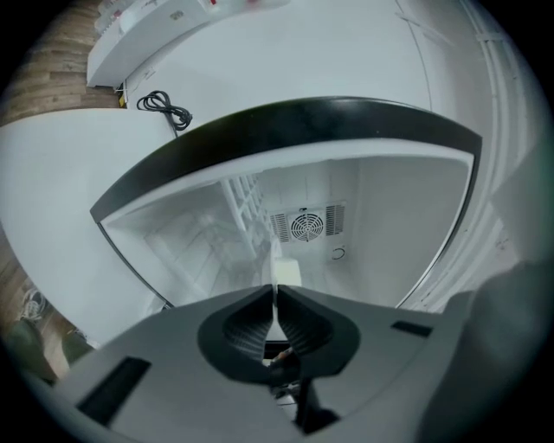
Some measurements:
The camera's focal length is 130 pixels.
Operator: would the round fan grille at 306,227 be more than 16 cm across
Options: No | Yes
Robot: No
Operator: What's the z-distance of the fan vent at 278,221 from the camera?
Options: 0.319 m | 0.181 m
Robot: 0.319 m
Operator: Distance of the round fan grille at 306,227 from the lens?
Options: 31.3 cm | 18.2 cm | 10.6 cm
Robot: 31.3 cm
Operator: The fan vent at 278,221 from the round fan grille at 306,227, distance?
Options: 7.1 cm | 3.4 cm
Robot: 7.1 cm
